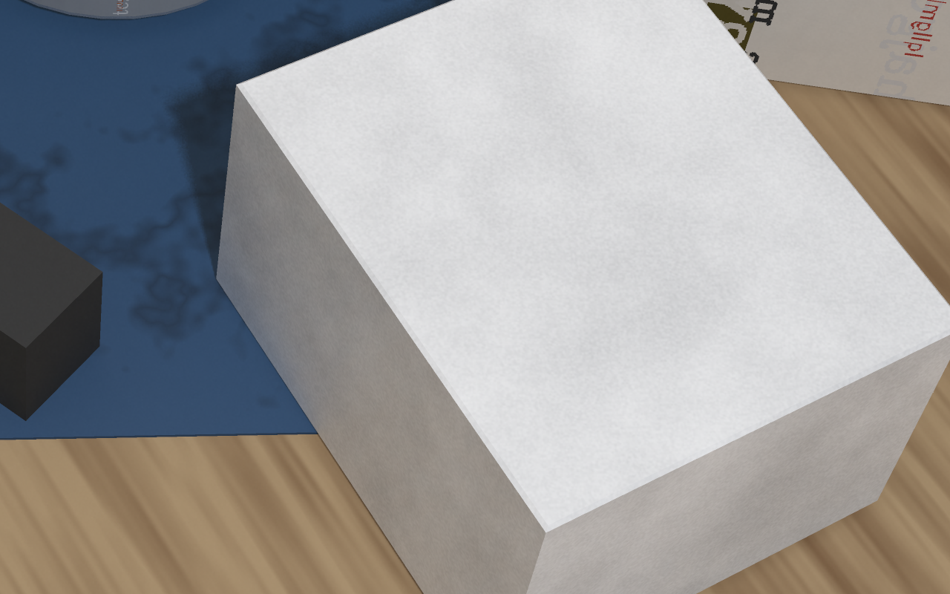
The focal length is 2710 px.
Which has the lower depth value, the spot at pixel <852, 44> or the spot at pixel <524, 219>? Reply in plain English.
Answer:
The spot at pixel <524, 219> is closer to the camera.
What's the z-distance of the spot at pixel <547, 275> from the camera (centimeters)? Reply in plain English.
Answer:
Maybe 51.5 cm.
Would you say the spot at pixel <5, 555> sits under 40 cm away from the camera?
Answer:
No.
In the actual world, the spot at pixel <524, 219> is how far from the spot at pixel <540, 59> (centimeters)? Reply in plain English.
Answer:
Around 4.0 cm, point to point.
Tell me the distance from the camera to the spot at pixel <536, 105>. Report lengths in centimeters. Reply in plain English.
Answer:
53.8 cm.
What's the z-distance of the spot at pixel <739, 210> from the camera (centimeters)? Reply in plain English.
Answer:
About 53.1 cm from the camera.
